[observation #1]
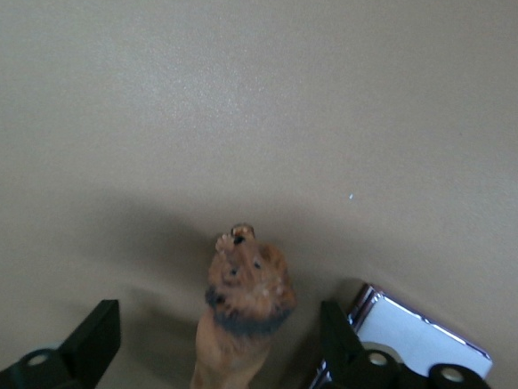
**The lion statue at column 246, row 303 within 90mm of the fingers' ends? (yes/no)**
yes

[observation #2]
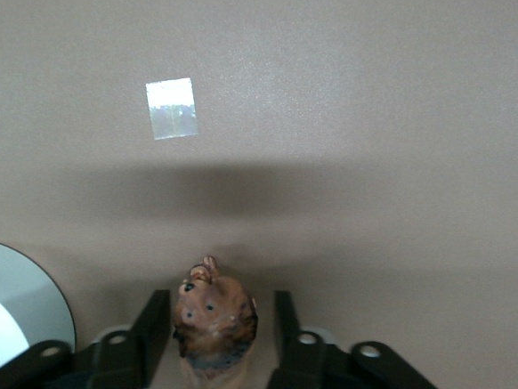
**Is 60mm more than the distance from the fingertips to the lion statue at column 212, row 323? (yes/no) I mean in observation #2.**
yes

